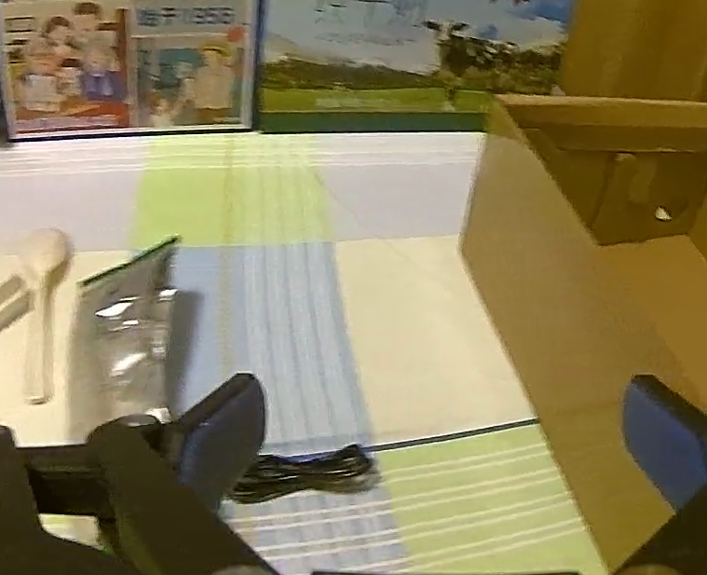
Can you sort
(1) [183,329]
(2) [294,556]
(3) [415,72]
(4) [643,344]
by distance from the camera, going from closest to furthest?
(4) [643,344] → (2) [294,556] → (1) [183,329] → (3) [415,72]

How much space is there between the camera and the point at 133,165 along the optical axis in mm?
542

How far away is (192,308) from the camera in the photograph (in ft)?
1.441

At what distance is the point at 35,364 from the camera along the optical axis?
38.6 cm

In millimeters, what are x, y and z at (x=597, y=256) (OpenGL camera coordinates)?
(113, 13, -309)

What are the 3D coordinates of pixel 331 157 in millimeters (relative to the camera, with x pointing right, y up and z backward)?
(-20, 109, -579)

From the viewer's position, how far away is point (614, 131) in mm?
444

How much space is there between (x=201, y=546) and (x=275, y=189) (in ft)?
1.576

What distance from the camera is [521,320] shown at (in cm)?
40.5

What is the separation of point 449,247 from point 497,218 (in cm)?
8.6

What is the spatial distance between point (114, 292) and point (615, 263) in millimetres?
361

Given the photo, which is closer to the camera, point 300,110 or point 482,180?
point 482,180

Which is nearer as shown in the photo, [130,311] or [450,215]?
[130,311]

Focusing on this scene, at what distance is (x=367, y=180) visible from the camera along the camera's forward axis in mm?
560

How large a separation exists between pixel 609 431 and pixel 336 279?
221mm

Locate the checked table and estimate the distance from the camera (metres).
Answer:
(311, 218), 0.517 metres

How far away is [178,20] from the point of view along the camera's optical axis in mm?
508

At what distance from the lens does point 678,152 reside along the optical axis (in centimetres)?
46.8

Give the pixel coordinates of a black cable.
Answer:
(302, 474)
